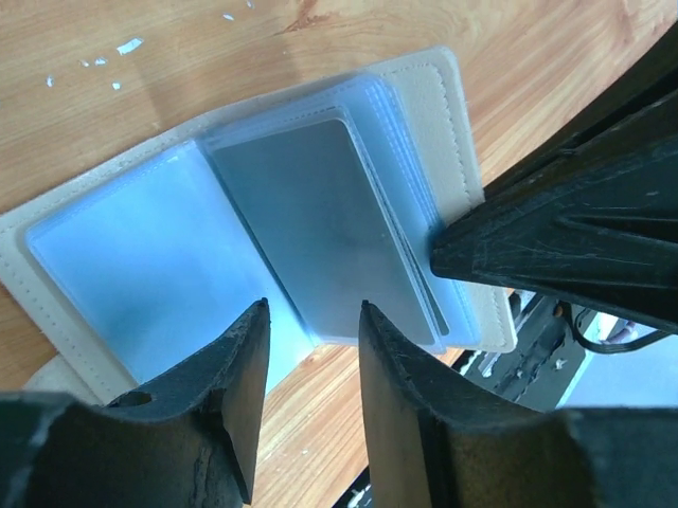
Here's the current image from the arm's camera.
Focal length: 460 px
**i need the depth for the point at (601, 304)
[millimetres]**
From the lens, the point at (601, 304) is about 124 millimetres away.

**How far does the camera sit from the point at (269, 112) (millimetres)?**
From the lens, the point at (269, 112) is about 129 millimetres away.

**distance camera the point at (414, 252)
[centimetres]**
The distance between the lens and the point at (414, 252) is 13.4 centimetres.

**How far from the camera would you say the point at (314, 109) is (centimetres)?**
From the lens, the point at (314, 109) is about 11.9 centimetres away.

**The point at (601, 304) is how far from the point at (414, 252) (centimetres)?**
Measured point to point, the point at (414, 252) and the point at (601, 304) are 5.1 centimetres apart.

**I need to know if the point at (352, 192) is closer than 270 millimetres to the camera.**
Yes

